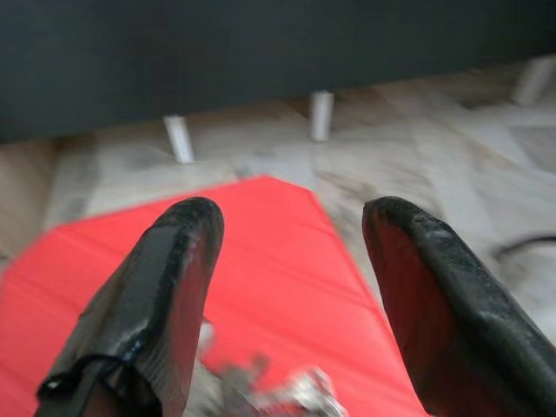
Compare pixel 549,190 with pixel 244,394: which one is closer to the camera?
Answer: pixel 244,394
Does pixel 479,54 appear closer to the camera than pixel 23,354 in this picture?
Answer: no
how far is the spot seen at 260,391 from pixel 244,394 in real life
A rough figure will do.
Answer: about 1 centimetre
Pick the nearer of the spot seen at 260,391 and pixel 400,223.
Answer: pixel 400,223
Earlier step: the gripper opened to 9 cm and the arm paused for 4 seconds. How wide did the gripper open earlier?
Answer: 9 cm
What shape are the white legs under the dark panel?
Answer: Short, straight posts
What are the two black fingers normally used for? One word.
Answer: Gripping
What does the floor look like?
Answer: Pale, with a mottled grey-beige pattern
